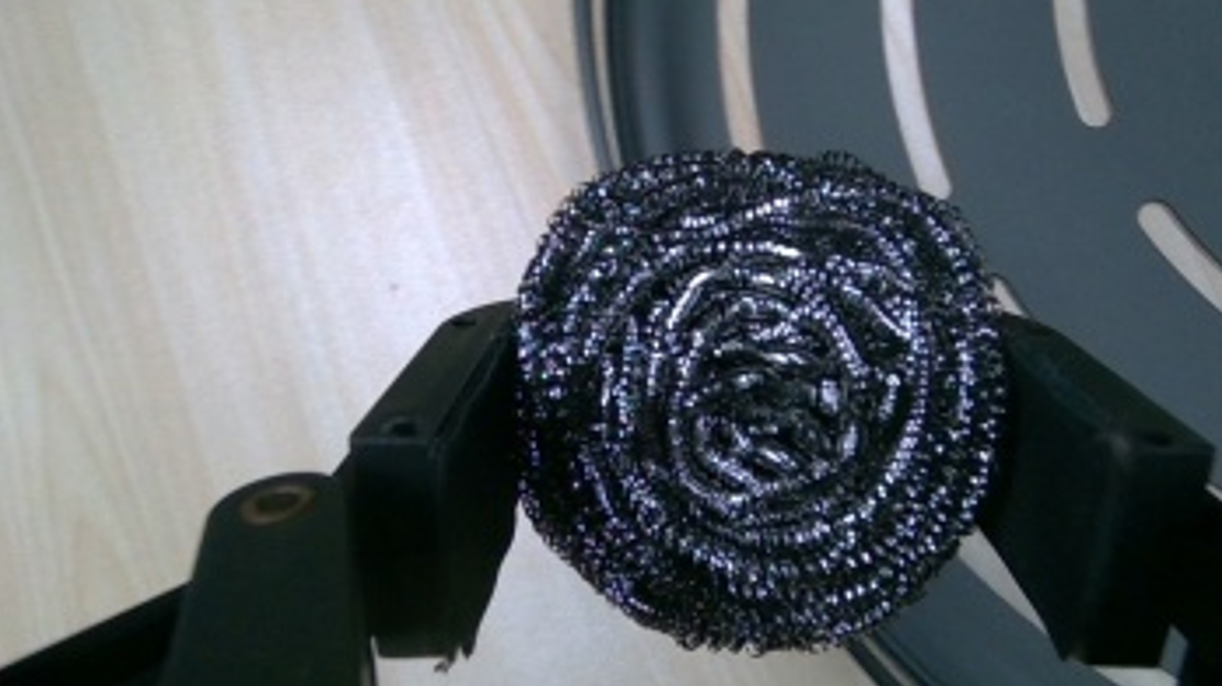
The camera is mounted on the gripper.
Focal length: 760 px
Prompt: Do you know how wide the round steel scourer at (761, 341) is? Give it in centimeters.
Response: approximately 4.6 centimeters

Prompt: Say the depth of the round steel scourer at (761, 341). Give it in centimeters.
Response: approximately 6.8 centimeters

